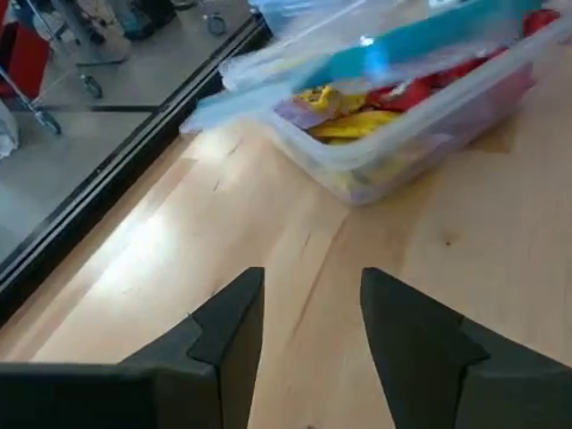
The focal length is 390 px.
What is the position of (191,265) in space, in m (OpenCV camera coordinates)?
(-0.070, 0.037, 0.281)

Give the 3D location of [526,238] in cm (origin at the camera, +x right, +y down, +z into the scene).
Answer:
(13.6, 1.4, 22.1)

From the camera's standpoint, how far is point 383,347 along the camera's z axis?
90mm

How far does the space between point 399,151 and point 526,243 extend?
93 millimetres

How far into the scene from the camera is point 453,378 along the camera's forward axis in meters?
0.06

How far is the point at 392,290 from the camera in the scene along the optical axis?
89mm

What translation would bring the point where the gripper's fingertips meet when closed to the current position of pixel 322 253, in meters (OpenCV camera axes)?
(0.016, 0.006, 0.146)

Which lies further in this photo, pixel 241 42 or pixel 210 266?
pixel 241 42

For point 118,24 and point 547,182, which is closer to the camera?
point 547,182

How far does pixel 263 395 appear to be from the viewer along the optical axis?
0.660 ft

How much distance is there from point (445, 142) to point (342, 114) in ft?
0.25

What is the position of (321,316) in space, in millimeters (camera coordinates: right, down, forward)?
(20, 59, 223)

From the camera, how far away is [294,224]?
0.28 meters

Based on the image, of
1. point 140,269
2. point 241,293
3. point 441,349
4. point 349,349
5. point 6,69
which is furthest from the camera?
point 6,69

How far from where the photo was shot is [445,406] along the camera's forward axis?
6.4 cm

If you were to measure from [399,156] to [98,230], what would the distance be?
0.867 ft

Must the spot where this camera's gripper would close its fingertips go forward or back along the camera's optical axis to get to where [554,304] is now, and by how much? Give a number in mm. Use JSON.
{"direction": "forward", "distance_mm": 82}

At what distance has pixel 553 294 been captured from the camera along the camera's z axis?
19.5 centimetres

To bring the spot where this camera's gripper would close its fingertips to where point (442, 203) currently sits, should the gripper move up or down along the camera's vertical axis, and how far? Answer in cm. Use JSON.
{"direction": "up", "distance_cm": 2.7}

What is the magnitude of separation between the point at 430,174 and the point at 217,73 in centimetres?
29.8

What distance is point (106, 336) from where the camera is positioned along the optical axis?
0.843 feet

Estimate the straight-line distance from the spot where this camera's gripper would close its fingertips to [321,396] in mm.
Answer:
110

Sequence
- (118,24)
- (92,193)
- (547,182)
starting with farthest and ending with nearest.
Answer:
(118,24)
(92,193)
(547,182)

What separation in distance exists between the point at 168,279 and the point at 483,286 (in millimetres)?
204

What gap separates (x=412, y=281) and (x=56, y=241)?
0.29 m

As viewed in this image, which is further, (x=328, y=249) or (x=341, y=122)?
(x=341, y=122)

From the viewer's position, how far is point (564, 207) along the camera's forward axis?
8.96 inches
